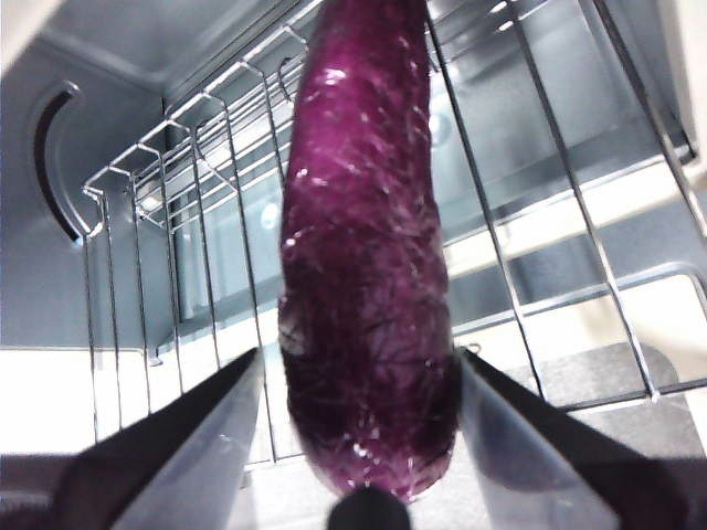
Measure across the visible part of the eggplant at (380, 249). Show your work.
Physical span ≈ 3.8 cm
Endpoints: (281, 258), (441, 244)
Apparent span = √((441 - 281)² + (258 - 244)²) = 161 px
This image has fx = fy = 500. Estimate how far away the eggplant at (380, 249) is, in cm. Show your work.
Distance = focal length × physical span / apparent span = 500 × 3.8 / 161 = 11.8 cm
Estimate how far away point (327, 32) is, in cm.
13.0
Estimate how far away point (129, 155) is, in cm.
28.4
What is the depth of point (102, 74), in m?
0.279
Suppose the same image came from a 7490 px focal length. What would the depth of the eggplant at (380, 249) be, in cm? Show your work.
Distance = focal length × physical span / apparent span = 7490 × 3.8 / 161 = 176.8 cm
